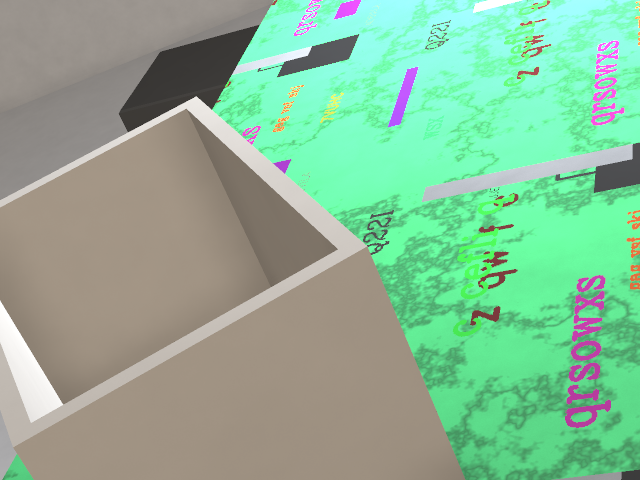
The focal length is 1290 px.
**How far back from the lens is the spot at (x=484, y=166)?
A) 57.5 inches
B) 40.8 inches
C) 81.1 inches**
B) 40.8 inches

**How far back from the lens is the spot at (x=337, y=424)?
A) 12.5 inches
B) 40.0 inches
C) 27.1 inches
D) 18.4 inches**
C) 27.1 inches

**How far back from the lens is the spot at (x=125, y=304)?
A) 36.9 inches
B) 23.4 inches**
A) 36.9 inches

**How far back from the lens is the spot at (x=167, y=328)?
A) 37.7 inches
B) 20.5 inches**
A) 37.7 inches

